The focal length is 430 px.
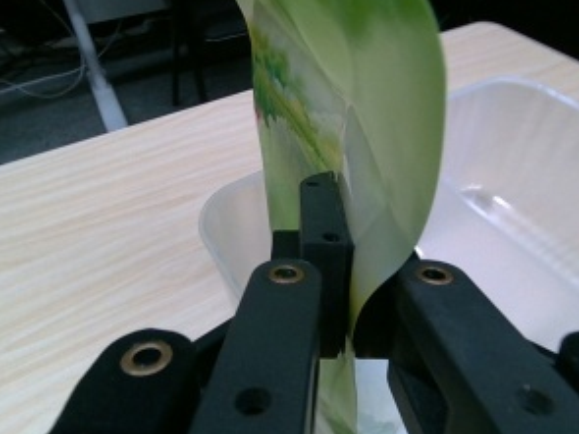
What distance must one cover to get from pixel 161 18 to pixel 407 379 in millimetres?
2098

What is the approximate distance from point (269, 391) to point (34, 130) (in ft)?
5.51

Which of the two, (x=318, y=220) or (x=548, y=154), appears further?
(x=548, y=154)

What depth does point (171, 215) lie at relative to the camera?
31.8 cm

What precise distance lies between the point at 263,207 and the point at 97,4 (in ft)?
4.86

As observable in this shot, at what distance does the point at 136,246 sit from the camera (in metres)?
0.30

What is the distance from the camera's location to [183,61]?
1.66 meters

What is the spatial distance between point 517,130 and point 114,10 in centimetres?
149.5

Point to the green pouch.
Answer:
(362,101)

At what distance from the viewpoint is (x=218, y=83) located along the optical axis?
162.6cm

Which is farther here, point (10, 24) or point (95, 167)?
point (10, 24)

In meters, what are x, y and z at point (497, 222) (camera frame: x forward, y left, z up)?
(0.304, -0.152, -0.004)

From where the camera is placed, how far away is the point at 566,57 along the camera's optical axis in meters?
0.47

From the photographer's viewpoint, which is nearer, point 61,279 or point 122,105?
point 61,279

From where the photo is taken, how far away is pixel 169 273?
0.28 m

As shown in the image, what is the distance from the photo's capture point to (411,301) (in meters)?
0.07

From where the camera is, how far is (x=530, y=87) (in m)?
0.26

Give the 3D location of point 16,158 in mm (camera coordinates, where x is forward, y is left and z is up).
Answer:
(1366, 859, 186)
